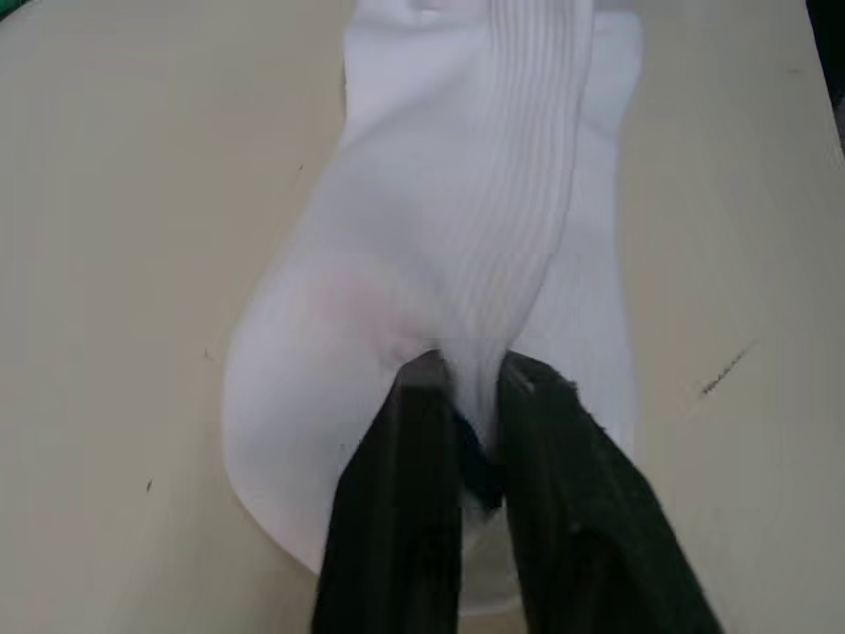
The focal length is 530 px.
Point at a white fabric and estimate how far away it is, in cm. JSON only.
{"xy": [424, 247], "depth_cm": 10.9}
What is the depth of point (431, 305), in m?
0.10
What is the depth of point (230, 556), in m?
0.11
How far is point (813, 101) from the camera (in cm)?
18.2
